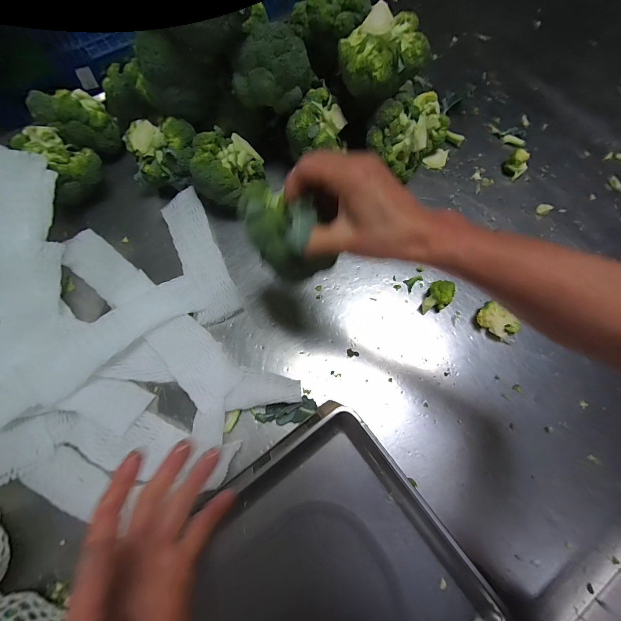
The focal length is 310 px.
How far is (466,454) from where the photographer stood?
1.407 ft

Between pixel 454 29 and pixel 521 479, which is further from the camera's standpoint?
pixel 454 29

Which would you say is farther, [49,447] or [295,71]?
[295,71]

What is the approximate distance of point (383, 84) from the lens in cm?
46.1

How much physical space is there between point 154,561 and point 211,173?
46.5 cm

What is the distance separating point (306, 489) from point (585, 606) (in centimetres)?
38.9

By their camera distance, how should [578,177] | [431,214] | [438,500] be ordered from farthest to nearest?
1. [578,177]
2. [438,500]
3. [431,214]

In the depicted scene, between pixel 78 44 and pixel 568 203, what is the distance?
2366mm

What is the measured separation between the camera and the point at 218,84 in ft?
1.598

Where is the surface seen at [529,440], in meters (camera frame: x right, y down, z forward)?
(0.306, 0.182, 0.433)

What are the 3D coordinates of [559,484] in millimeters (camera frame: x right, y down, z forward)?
(338, 236, 421)

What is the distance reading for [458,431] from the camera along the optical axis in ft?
1.436

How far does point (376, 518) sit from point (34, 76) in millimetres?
2522

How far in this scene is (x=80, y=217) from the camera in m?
0.557

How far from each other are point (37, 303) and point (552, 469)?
748 millimetres

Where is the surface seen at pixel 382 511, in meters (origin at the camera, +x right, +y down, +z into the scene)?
(0.073, 0.203, 0.314)

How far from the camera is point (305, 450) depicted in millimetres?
332

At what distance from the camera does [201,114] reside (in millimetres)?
501

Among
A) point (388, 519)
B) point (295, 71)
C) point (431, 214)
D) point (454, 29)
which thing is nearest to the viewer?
point (431, 214)

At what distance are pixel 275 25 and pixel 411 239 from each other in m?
0.409

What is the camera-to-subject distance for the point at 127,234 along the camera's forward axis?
0.544 metres

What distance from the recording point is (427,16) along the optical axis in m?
0.738
